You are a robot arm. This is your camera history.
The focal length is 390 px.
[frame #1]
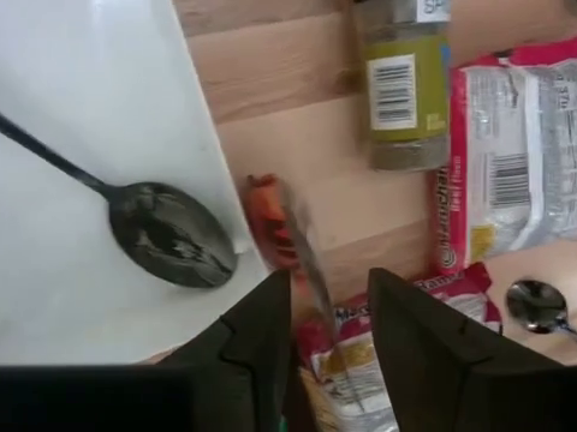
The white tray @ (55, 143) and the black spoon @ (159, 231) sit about 6.2 cm from each other.
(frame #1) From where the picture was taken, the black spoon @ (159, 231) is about 19.1 cm away.
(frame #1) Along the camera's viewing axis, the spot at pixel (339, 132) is 22.4 cm out.
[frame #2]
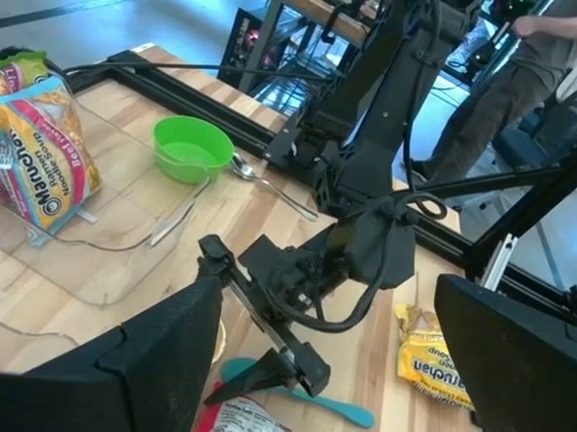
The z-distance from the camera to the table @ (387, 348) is 50.4 cm.
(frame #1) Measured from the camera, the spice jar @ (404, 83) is 18.2 cm away.
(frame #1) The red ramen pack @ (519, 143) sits 21.3 cm from the camera.
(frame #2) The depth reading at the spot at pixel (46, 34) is 228.0 cm.
